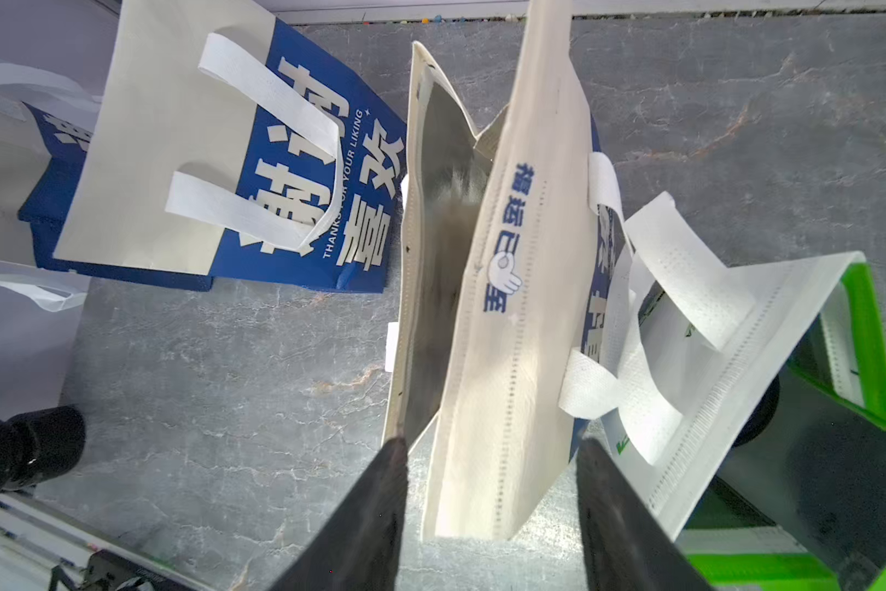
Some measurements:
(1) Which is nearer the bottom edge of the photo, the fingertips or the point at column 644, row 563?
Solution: the point at column 644, row 563
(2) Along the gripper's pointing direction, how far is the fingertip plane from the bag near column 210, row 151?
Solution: 19.6 cm
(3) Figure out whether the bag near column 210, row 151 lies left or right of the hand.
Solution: left
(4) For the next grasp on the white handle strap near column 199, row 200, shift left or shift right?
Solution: left
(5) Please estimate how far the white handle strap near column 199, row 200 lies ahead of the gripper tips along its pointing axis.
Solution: 17.4 cm
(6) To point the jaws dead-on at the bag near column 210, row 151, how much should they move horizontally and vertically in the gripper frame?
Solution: left 19.7 cm, up 3.2 cm
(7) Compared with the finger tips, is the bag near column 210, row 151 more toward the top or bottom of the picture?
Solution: top
